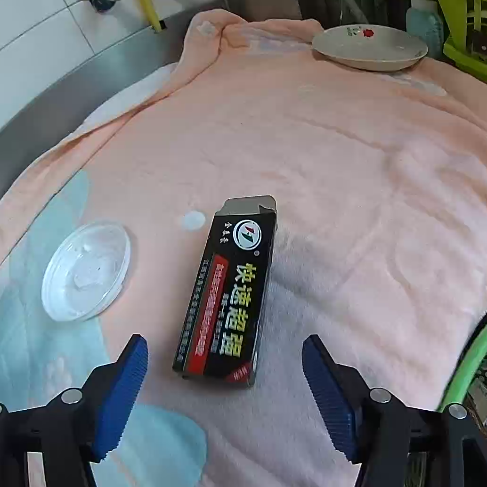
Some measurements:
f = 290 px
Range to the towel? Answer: 20 centimeters
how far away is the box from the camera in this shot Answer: 16 centimeters
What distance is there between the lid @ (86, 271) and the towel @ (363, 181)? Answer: 24 centimeters
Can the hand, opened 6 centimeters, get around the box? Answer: yes
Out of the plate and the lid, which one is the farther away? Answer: the plate
